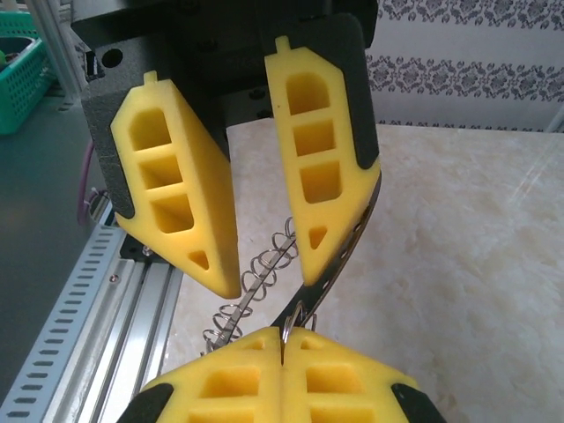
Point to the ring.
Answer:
(289,326)

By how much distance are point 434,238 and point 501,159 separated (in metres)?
0.27

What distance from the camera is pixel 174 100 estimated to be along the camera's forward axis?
3.66 inches

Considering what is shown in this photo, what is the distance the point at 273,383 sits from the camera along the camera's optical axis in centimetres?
6.5

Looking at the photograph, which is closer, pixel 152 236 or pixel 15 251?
pixel 152 236

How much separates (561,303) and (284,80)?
1.573 feet

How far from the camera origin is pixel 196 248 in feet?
0.32

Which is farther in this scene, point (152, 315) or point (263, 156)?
point (263, 156)

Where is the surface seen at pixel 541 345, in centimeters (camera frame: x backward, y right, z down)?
(-36.9, 27.9, 14.1)

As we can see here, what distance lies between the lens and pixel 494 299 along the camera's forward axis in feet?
1.33

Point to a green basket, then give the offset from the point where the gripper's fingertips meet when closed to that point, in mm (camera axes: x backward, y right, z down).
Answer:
[18, 79], offset (-464, -430, -256)

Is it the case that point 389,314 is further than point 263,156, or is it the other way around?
point 263,156

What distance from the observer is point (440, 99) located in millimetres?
710

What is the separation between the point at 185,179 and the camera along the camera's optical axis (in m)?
0.10

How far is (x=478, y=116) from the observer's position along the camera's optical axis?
0.74 meters

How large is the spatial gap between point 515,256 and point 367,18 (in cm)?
45.5

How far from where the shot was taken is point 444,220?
0.49 metres

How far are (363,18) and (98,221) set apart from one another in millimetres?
444

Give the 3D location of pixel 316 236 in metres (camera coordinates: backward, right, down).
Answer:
(-0.096, 0.010, 0.006)
